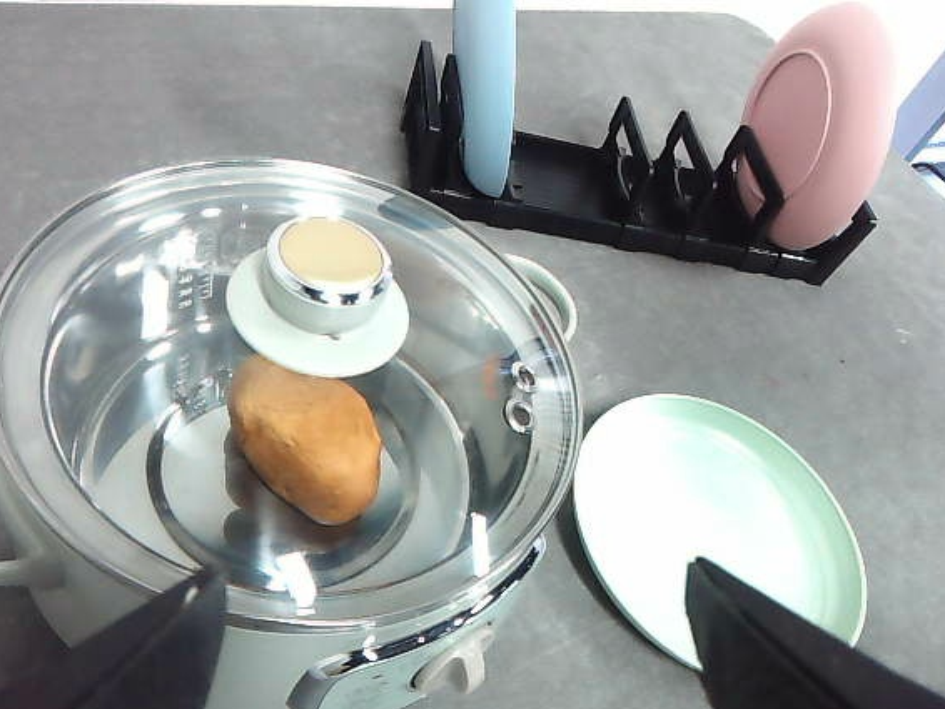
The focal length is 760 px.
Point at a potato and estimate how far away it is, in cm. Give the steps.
Pixel: (306, 434)
Edges: (230, 421), (377, 466)
Span in pixels = √((377 − 230)² + (466 − 421)²) = 154 px
Actual span ≈ 7.2 cm
Depth = focal length × actual span / span in pixels = 760 × 7.2 / 154 = 35.5 cm
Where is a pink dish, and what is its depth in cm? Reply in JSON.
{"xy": [818, 112], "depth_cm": 60.8}
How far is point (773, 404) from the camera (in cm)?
60.8
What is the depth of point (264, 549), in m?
0.376
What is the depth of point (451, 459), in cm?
42.3
